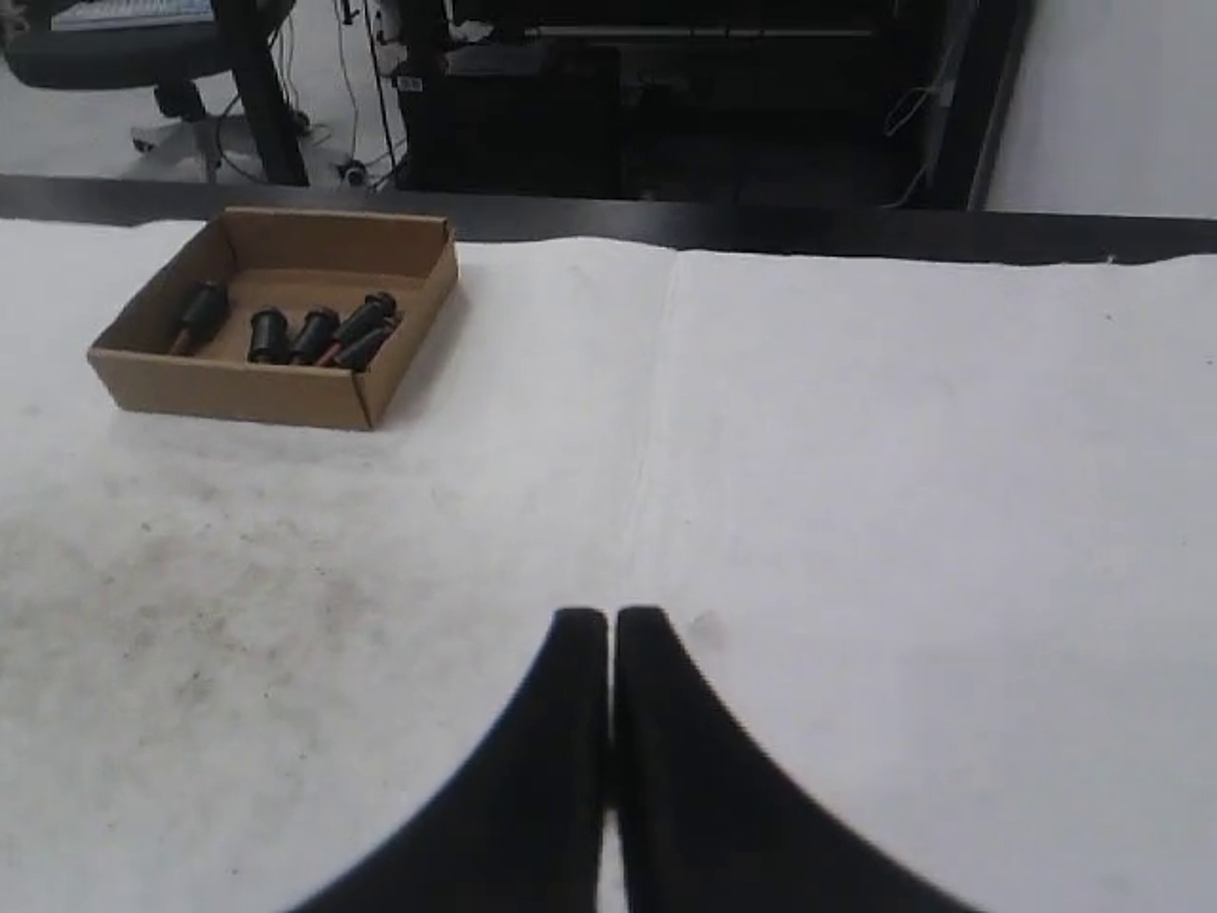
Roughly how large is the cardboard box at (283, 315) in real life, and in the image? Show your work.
Physical size: about 16.8 cm
Opposite edges: (128, 304), (429, 326)
Apparent size = sqrt((429 - 128)^2 + (326 - 304)^2) = 302 px
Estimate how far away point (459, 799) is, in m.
0.07
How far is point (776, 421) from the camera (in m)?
0.47
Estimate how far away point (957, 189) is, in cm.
141.3
